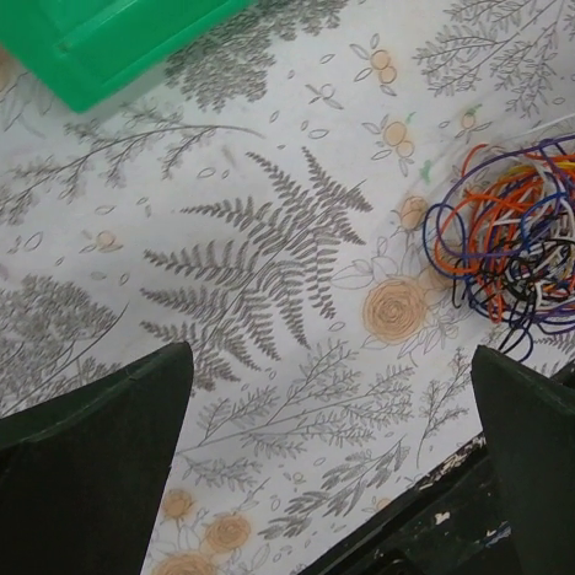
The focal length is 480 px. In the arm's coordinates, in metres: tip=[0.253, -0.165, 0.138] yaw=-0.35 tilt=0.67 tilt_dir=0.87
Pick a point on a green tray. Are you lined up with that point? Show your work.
Green tray: at (89, 48)
Where the gripper would land if lowered vertically: (277, 278)
Offset right in the image ≈ -0.073 m
Offset up in the image ≈ 0.099 m
Image right, in the arm's axes = (cos(yaw), sin(yaw)) = (cos(-0.35), sin(-0.35)) = (0.939, -0.343)
Image up, in the arm's axes = (-sin(yaw), cos(yaw)) = (0.343, 0.939)
Move = offset right · image right + offset up · image up = -0.073 · (0.939, -0.343) + 0.099 · (0.343, 0.939) = (-0.035, 0.118) m
New position = tip + move = (0.253, -0.165) + (-0.035, 0.118) = (0.218, -0.047) m
Length of the move = √((-0.035)² + 0.118²) = 0.123 m
Lined up (within 0.02 m)? 0.123 ≥ 0.02, so no
